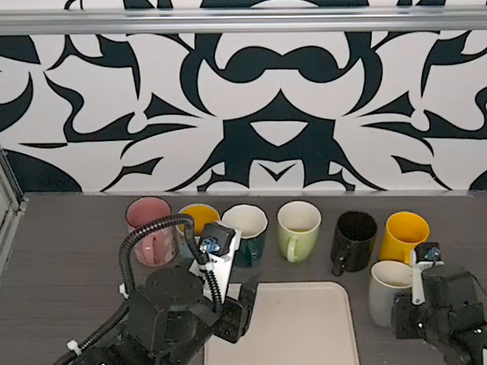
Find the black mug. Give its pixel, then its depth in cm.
(353, 237), 104.1 cm
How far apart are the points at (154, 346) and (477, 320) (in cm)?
43.2
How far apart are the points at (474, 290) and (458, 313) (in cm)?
3.6
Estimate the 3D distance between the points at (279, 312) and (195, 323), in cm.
50.0
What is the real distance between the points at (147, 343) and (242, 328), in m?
0.17
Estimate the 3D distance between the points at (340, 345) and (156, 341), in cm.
52.0
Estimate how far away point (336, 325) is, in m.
1.02
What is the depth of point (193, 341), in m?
0.60
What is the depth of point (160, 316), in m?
0.52
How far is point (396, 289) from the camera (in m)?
0.94
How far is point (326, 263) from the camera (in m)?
1.11
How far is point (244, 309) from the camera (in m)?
0.64
